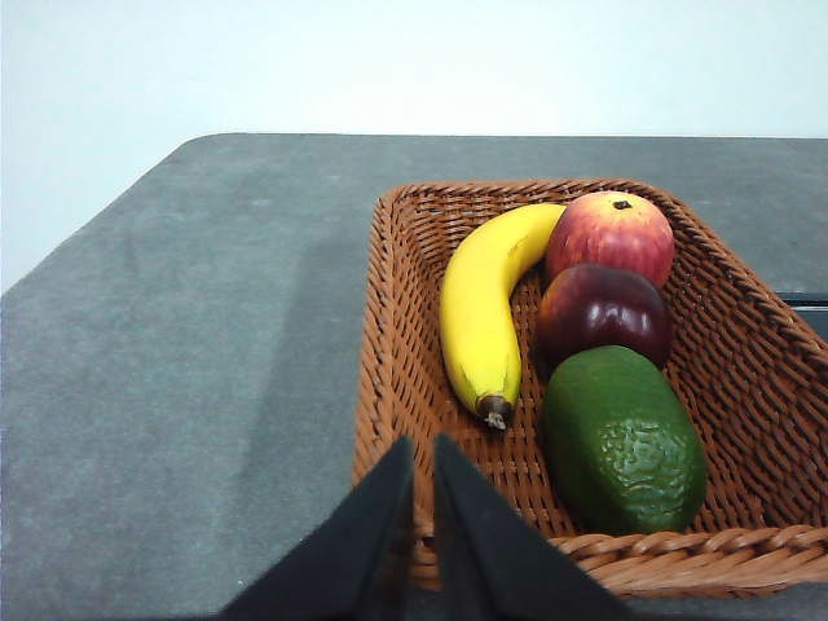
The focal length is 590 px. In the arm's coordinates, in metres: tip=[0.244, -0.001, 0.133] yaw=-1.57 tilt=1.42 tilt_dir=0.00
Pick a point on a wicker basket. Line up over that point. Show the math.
Wicker basket: pixel (390, 337)
Where the gripper would land: below the image
Error right in the image ≈ -0.015 m
Error up in the image ≈ 0.123 m
Image right, in the arm's axes = (cos(yaw), sin(yaw)) = (cos(-1.57), sin(-1.57)) = (0.001, -1.000)
Image up, in the arm's axes = (-sin(yaw), cos(yaw)) = (1.000, 0.001)
Move = error right × image right + error up × image up = -0.015 × (0.001, -1.000) + 0.123 × (1.000, 0.001) = (0.123, 0.015) m
Target = tip + move = (0.244, -0.001) + (0.123, 0.015) = (0.367, 0.014) m
Distance to move = √(0.123² + 0.015²) = 0.124 m
Lined up before moving (within 0.02 m)? 0.124 ≥ 0.02, so no
